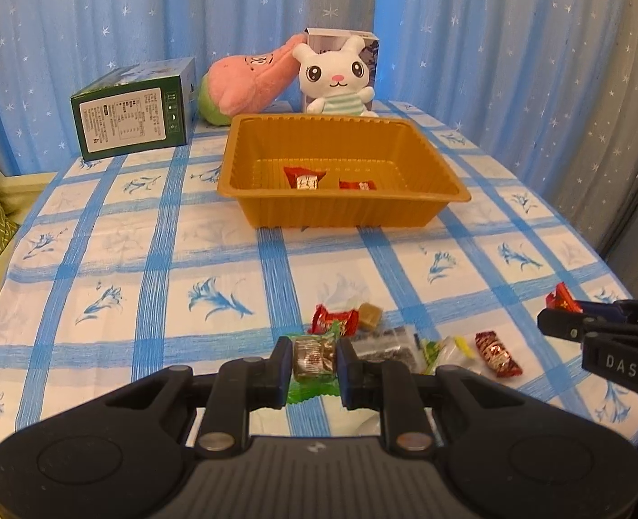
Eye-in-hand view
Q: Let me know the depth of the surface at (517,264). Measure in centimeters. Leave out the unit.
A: 36.7
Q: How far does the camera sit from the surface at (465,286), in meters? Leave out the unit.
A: 0.336
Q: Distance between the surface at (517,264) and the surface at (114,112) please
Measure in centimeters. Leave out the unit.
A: 64.9
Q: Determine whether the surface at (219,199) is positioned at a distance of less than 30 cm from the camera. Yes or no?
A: no
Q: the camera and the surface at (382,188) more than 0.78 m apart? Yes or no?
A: no
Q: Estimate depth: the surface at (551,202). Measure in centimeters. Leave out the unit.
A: 108.1
